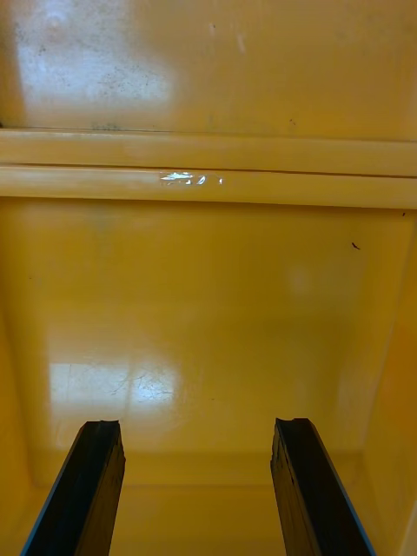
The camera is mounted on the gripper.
Measured from the camera, the point at [325, 89] is 0.213m away.
The vector from the point at [309, 134] to the point at [179, 214] has a length of 0.100m.
Measured in 3D, the distance from the point at [325, 89] to the point at [204, 248] is 0.128m.
The range from the camera to the point at [309, 134] is 0.221m.
Checking the point at [179, 214] against the point at [324, 392], the farther from the camera turns out to be the point at [324, 392].
From the viewpoint of this photo, the point at [303, 372] is 0.279m away.
The z-distance from the camera to the point at [128, 281] is 0.251m.
